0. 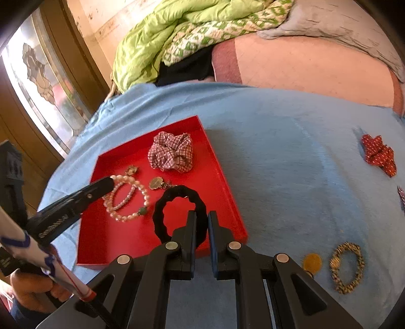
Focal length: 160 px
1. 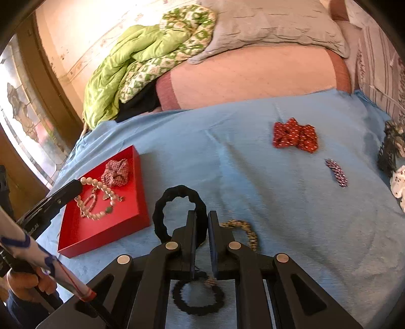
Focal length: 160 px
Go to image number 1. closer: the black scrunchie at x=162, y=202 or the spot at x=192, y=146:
the black scrunchie at x=162, y=202
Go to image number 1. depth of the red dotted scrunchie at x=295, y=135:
0.229m
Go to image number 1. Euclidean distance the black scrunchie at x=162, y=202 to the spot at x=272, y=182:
0.168m
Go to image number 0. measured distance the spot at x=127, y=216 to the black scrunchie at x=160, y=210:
0.100m
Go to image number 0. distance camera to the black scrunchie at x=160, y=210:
0.135m
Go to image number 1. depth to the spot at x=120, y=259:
0.065m
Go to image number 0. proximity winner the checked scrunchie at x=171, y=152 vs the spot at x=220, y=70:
the checked scrunchie at x=171, y=152
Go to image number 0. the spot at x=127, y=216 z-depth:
0.203m
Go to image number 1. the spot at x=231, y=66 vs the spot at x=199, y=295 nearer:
the spot at x=199, y=295
